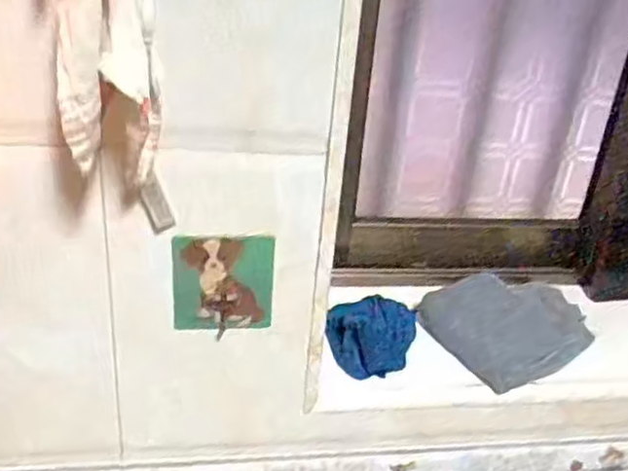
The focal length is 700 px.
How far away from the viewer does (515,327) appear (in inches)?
28.16

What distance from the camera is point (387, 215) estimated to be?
32.75 inches

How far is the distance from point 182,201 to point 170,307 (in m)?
0.094

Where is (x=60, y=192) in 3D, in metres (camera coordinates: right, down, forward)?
(-0.176, -0.030, 0.497)

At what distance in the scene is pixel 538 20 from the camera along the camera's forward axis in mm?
728

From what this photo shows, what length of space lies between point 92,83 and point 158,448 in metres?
0.350

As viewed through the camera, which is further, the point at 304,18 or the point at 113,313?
the point at 113,313

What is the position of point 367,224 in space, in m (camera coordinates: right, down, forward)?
(0.064, -0.013, 0.841)

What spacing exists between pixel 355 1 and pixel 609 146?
443 mm

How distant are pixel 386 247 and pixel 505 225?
0.148 metres

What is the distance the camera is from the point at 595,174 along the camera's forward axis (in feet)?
2.608

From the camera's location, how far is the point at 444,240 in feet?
2.783

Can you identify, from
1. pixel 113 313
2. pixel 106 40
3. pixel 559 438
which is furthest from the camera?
pixel 559 438

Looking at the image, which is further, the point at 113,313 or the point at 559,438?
the point at 559,438

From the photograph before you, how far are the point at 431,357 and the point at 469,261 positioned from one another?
0.699 feet

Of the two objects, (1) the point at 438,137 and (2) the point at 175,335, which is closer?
(2) the point at 175,335

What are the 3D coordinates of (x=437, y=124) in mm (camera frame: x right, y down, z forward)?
(133, -120, 752)

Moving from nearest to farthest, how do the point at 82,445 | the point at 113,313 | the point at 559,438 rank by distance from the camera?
the point at 113,313 → the point at 82,445 → the point at 559,438

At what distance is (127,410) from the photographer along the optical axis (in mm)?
600

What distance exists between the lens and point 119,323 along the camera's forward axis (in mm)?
559

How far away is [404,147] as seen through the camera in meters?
0.773

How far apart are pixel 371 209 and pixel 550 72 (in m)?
0.252

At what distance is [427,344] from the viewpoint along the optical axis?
0.689m
